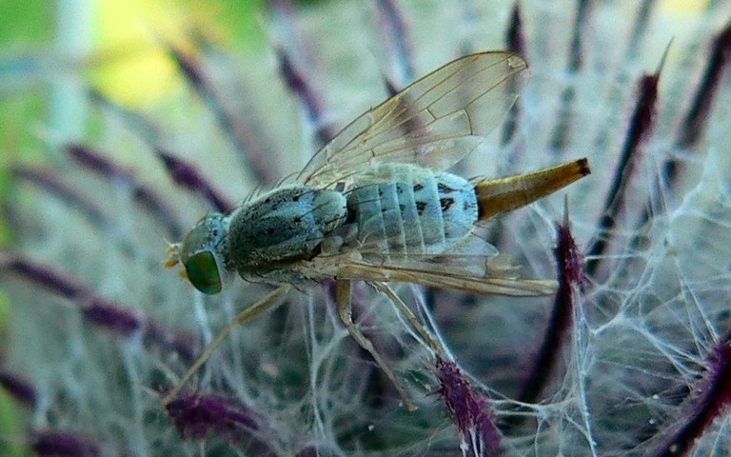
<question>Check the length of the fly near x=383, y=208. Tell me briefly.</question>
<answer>It measures roughly 0.01 meters.</answer>
